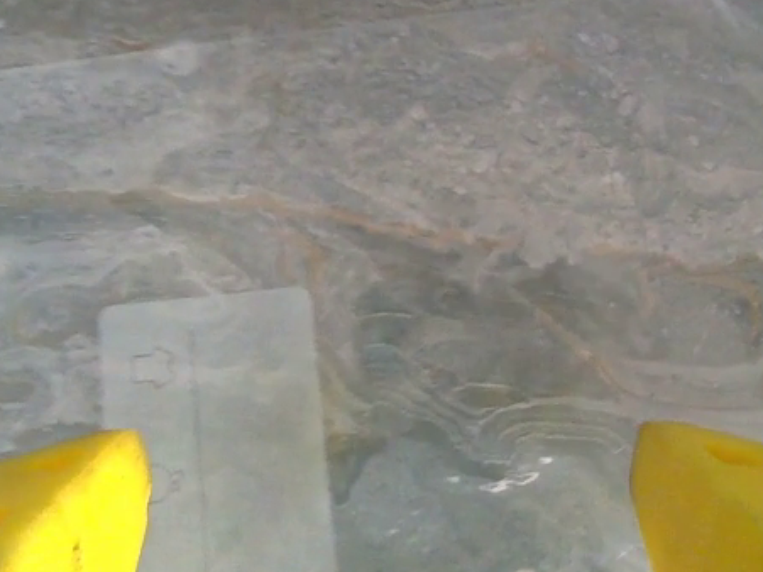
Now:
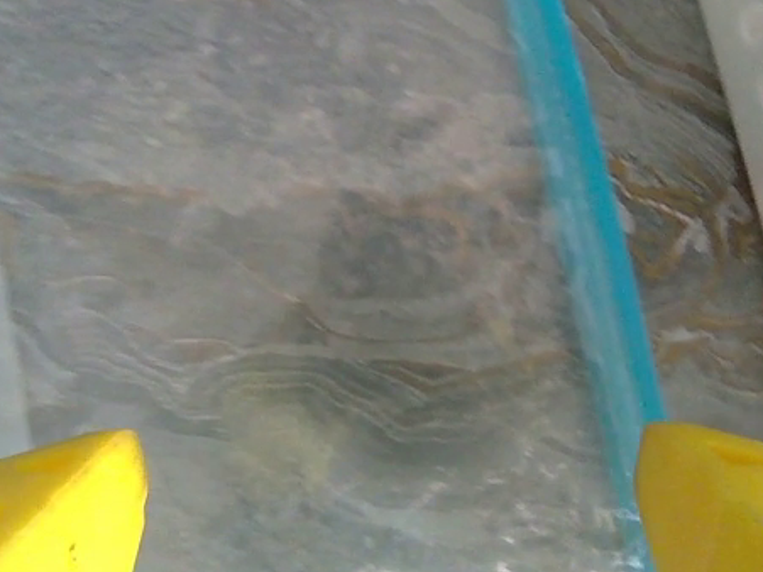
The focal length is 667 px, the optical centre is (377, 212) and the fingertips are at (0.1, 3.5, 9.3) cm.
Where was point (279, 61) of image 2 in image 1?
[583, 125]
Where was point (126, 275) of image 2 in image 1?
[426, 314]
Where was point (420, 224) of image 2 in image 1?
[715, 293]
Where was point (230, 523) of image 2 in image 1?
[515, 569]
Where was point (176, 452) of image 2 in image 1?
[466, 494]
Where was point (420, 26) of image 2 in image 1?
[722, 102]
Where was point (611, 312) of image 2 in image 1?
out of view
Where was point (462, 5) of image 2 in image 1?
out of view
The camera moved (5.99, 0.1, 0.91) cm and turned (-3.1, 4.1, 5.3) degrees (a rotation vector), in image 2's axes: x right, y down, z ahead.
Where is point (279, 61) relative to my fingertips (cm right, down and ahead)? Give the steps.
Same point in image 1: (583, 125)
Lens distortion: small
Corrected for the turn = (583, 125) rotated by (3.1, -4.1, -5.3) degrees = (523, 74)
Parallax in x = 523 − 279 = 244 px
Pixels from centre = 523 − 377 = 146 px
Depth = (focal length × move right − pixels from centre × move ahead) ÷ parallax = (667 × 5.99 − 146 × 0.91) ÷ 244 = (3995.33 − 132.86) ÷ 244 = 3862.47 ÷ 244 = 15.8 cm
Right of the camera = (x − centre x) × depth ÷ focal length = (279 − 377) × 15.8 ÷ 667 = -2.3 cm
Down from the camera = (y − centre y) × depth ÷ focal length = (61 − 212) × 15.8 ÷ 667 = -3.6 cm
From the fingertips = (right, down, depth) − fingertips = (-2.3, -3.6, 15.8) − (0.1, 3.5, 9.3) = (-2.4, -7.1, 6.5) cm
Would the fingertips close on that exact spot? no
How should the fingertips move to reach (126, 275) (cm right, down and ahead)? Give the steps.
Same point in image 1: (426, 314)
Lens distortion: small
Corrected for the turn = (426, 314) rotated by (3.1, -4.1, -5.3) degrees = (386, 274)
Parallax in x = 386 − 126 = 260 px
Pixels from centre = 386 − 377 = 9 px
Depth = (focal length × move right − pixels from centre × move ahead) ÷ parallax = (667 × 5.99 − 9 × 0.91) ÷ 260 = (3995.33 − 8.19) ÷ 260 = 3987.14 ÷ 260 = 15.3 cm
Right of the camera = (x − centre x) × depth ÷ focal length = (126 − 377) × 15.3 ÷ 667 = -5.8 cm
Down from the camera = (y − centre y) × depth ÷ focal length = (275 − 212) × 15.3 ÷ 667 = 1.4 cm
From the fingertips = (right, down, depth) − fingertips = (-5.8, 1.4, 15.3) − (0.1, 3.5, 9.3) = (-5.9, -2.1, 6.0) cm
Would the fingertips close on that exact spot? no
